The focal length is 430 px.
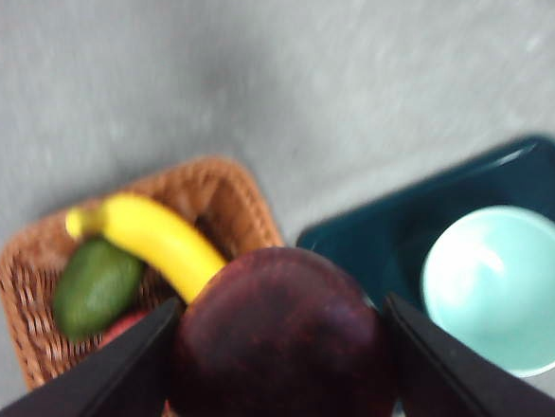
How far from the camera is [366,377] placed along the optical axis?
0.094 m

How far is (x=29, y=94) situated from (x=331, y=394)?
434 mm

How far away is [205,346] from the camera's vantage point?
3.80 inches

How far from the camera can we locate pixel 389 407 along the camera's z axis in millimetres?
98

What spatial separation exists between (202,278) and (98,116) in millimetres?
198

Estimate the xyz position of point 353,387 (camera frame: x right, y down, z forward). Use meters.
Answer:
(0.016, 0.038, 0.092)

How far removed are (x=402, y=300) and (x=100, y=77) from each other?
39.4 cm

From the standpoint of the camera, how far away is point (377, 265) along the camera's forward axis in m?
0.379

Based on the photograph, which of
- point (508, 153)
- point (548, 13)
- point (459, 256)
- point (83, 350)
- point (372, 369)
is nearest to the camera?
point (372, 369)

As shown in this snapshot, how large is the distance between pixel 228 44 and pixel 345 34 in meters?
0.117

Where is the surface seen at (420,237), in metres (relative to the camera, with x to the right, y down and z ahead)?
(0.128, 0.026, 0.385)

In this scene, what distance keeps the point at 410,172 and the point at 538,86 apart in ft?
0.517

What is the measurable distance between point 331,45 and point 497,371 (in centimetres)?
39.6

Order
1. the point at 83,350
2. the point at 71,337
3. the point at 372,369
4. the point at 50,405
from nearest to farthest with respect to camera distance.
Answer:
1. the point at 50,405
2. the point at 372,369
3. the point at 71,337
4. the point at 83,350

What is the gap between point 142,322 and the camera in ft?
0.346

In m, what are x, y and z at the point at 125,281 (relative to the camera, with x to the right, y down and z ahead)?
(-0.112, 0.054, 0.321)

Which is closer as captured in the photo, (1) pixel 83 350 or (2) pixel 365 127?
(1) pixel 83 350

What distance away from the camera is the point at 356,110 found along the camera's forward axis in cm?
41.2

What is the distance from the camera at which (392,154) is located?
40.2cm

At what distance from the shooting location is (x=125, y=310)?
1.085 feet

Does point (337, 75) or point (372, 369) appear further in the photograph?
point (337, 75)

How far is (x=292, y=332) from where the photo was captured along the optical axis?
0.304 feet

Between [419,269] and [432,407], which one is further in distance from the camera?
[419,269]
